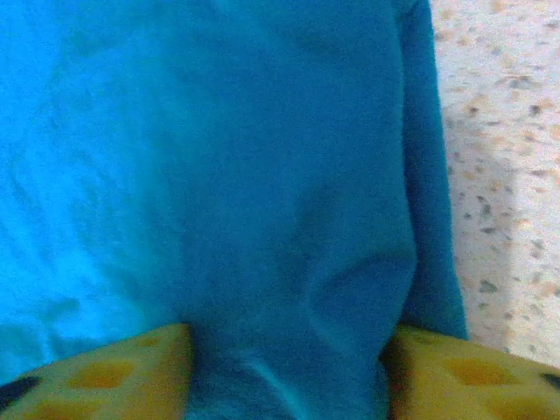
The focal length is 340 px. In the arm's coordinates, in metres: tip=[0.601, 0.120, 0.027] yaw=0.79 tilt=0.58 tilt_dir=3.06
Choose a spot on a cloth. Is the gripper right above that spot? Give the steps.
Cloth: pixel (222, 166)
Where the gripper would land: (286, 340)
Offset right in the image: about -0.014 m
Offset up in the image: about 0.047 m
Image right, in the arm's axes = (cos(yaw), sin(yaw)) = (cos(0.79), sin(0.79)) = (0.704, 0.710)
Image up, in the arm's axes = (-sin(yaw), cos(yaw)) = (-0.710, 0.704)
Move = offset right * image right + offset up * image up = -0.014 * (0.704, 0.710) + 0.047 * (-0.710, 0.704) = (-0.043, 0.023) m
New position = tip + move = (0.601, 0.120) + (-0.043, 0.023) = (0.558, 0.143) m
Distance to move = sqrt((-0.043)^2 + 0.023^2) = 0.049 m
Lined up (within 0.02 m)? 0.049 >= 0.02, so no
